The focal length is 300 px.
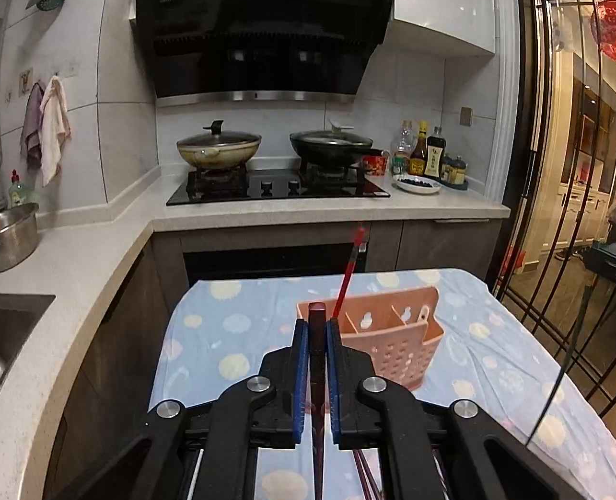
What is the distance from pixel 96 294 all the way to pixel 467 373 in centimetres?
66.3

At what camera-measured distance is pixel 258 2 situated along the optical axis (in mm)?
712

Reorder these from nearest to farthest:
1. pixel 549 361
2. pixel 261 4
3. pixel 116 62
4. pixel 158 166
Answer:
pixel 549 361 → pixel 116 62 → pixel 261 4 → pixel 158 166

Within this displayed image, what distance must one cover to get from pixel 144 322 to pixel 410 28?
136.3cm

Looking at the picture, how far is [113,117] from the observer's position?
71.3cm

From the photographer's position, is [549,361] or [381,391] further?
[549,361]

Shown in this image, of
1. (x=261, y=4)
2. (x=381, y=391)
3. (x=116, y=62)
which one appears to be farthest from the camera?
(x=261, y=4)

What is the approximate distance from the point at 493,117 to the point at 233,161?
1106 millimetres

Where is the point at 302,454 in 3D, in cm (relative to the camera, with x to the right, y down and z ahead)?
(-0.8, 24.2, 28.9)

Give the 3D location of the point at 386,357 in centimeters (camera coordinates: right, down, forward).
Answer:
(8.9, 12.3, 31.6)

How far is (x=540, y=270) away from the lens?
217.5cm

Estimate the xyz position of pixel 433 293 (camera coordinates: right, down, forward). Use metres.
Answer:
(0.168, 0.059, 0.368)

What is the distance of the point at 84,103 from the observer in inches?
22.66

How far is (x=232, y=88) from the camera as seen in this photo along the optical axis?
110.1 cm

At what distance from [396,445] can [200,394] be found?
1.251 ft

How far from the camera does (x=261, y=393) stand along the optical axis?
7.3 cm

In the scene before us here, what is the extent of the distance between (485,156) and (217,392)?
1.344m

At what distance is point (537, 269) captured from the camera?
2.160 meters

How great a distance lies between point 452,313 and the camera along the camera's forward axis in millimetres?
540

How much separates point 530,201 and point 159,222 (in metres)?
1.348

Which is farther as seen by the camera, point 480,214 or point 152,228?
point 480,214

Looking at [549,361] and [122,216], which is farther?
[122,216]

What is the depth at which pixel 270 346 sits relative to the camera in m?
0.452
